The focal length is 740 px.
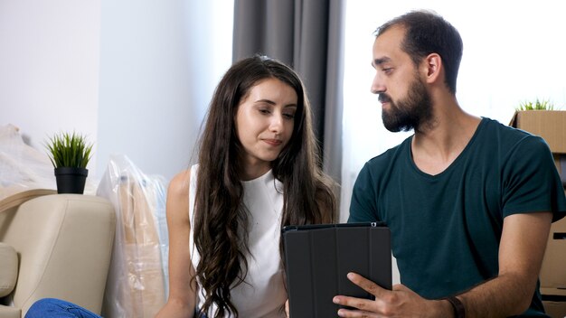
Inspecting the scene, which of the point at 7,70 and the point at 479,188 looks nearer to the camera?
the point at 479,188

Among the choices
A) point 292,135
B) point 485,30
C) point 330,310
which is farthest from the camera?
point 485,30

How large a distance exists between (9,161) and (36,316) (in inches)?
43.5

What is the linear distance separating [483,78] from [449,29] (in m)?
1.15

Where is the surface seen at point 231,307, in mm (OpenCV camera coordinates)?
(-106, 309, 1538)

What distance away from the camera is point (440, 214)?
144 cm

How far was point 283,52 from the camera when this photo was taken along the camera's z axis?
291 cm

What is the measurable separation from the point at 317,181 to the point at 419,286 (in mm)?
371

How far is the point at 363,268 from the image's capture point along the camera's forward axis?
116 centimetres

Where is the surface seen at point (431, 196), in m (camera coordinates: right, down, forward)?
(0.29, 0.07, 1.44)

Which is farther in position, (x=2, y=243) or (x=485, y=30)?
(x=485, y=30)

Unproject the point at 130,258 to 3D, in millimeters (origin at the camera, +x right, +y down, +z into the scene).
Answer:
(-452, 296, 2195)

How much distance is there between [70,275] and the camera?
2033 mm

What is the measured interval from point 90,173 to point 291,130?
1206 millimetres

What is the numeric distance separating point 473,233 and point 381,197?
22 centimetres

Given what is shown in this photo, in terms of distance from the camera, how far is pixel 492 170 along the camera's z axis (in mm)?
1392

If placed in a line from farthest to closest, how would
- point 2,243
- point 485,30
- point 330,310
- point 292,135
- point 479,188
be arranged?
point 485,30
point 2,243
point 292,135
point 479,188
point 330,310

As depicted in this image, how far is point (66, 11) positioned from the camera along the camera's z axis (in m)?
2.75

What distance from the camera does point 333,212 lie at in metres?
1.70

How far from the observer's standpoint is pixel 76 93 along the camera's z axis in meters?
2.68

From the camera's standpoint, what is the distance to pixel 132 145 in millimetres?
2744

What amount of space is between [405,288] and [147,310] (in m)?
1.15

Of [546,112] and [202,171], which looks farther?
[546,112]
